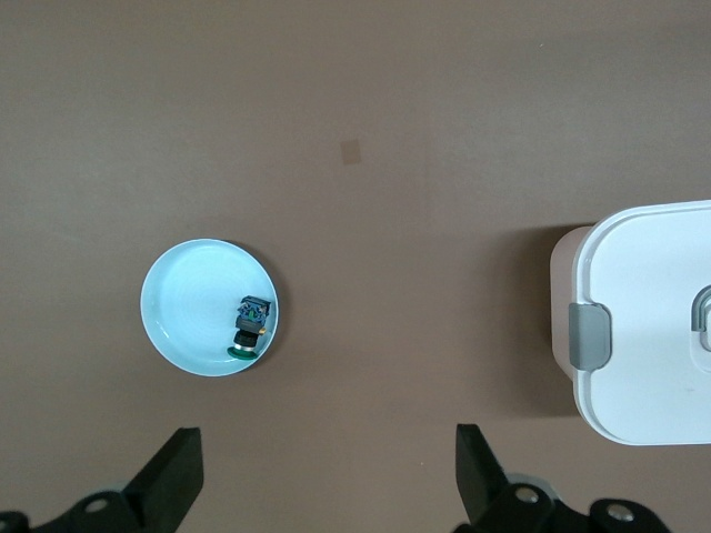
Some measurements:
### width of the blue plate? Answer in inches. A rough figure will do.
7 inches

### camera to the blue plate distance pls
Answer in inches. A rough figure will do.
23 inches

